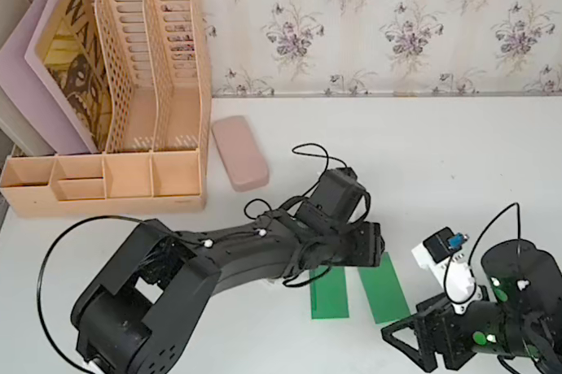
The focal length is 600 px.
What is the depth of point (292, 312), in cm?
92.9
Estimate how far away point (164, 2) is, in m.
1.096
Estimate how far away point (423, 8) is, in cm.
113.2
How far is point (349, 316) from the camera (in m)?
0.931
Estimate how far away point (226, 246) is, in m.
0.595
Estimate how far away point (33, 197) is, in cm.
99.9
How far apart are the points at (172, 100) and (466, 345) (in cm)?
78.8
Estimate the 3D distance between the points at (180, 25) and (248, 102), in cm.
21.0
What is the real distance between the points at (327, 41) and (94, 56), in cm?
44.0
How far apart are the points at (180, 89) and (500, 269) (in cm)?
82.6
